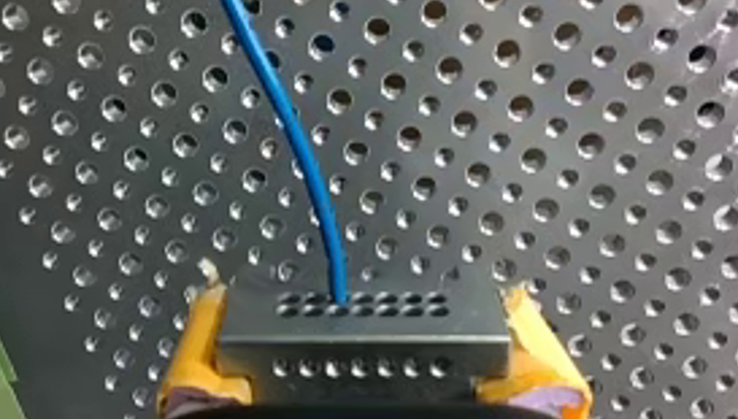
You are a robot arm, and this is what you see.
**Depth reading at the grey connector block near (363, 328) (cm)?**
11.3 centimetres

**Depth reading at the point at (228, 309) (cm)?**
11.9 centimetres

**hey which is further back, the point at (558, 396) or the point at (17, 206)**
the point at (17, 206)

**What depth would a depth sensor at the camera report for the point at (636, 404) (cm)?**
33.2 centimetres

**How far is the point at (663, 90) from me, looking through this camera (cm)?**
27.9 centimetres

